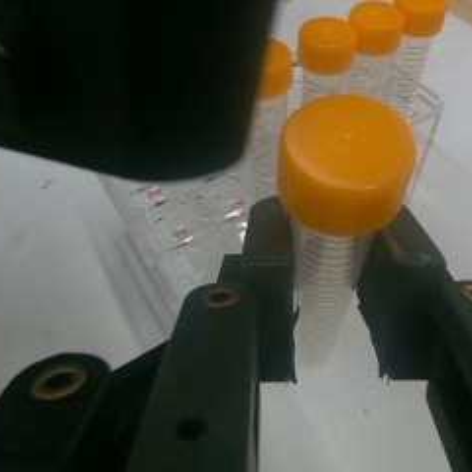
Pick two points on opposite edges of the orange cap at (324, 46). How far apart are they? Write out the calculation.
Real size ≈ 1.9 cm
Opposite edges: (299, 46), (354, 46)
Size in the image = 354 - 299 = 55 px
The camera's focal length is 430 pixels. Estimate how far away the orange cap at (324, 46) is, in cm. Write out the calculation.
Depth = focal length · real size / size in the image = 430 · 1.9 / 55 = 14.9 cm
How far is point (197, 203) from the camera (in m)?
0.173
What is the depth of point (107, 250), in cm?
24.0
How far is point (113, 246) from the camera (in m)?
0.242
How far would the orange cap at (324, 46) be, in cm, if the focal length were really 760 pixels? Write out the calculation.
Depth = focal length · real size / size in the image = 760 · 1.9 / 55 = 26.3 cm
